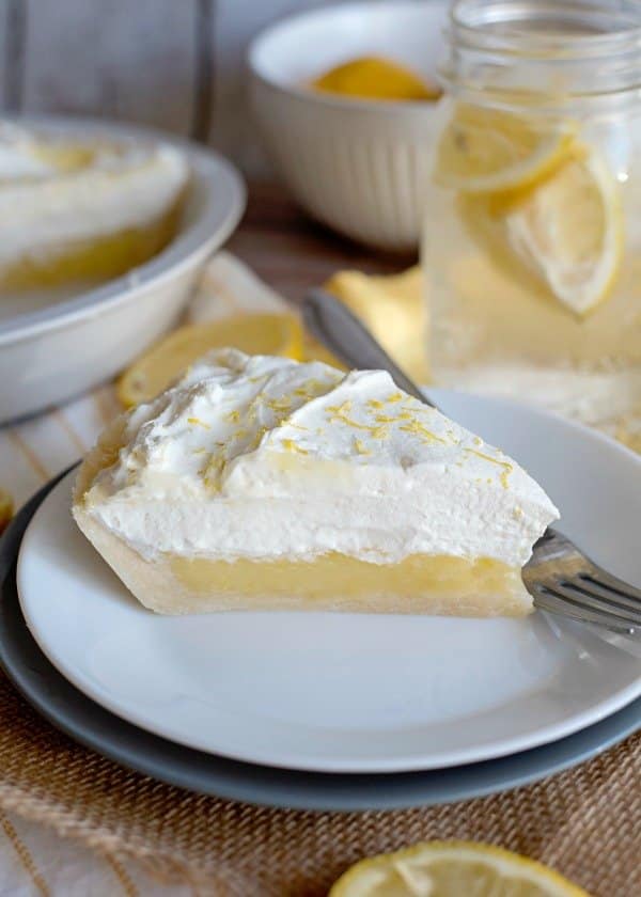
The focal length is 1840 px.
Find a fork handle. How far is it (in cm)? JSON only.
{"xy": [352, 340], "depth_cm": 53.0}
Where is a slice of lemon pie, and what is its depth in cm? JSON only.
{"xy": [305, 499], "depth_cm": 43.8}
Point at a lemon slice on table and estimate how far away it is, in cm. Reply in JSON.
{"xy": [200, 344], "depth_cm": 59.0}
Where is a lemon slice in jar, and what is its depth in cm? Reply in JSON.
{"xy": [569, 230], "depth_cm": 53.3}
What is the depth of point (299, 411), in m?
0.448
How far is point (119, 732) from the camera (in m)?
0.412
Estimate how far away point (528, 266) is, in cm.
53.9
